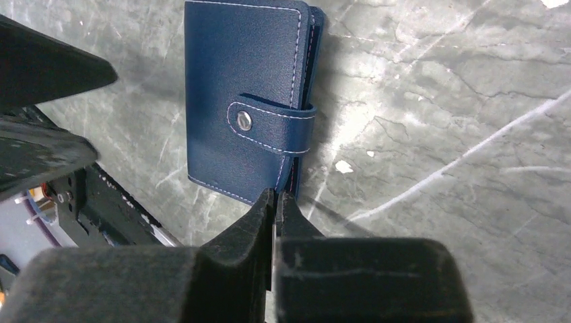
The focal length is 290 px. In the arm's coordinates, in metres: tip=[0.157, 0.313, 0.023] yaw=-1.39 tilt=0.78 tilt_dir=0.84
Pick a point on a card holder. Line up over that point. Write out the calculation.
Card holder: pixel (252, 38)
Where the gripper would land: (294, 187)
Gap right in the picture ≈ -0.010 m
Gap up in the picture ≈ 0.075 m
Picture right, in the arm's axes = (cos(yaw), sin(yaw)) = (cos(-1.39), sin(-1.39)) = (0.180, -0.984)
Picture up, in the arm's axes = (-sin(yaw), cos(yaw)) = (0.984, 0.180)
Move = gap right × picture right + gap up × picture up = -0.010 × (0.180, -0.984) + 0.075 × (0.984, 0.180) = (0.072, 0.023) m
Goal = tip + move = (0.157, 0.313) + (0.072, 0.023) = (0.229, 0.336) m
Length of the move = √(0.072² + 0.023²) = 0.076 m
Lined up already (within 0.02 m)? 0.076 ≥ 0.02, so no
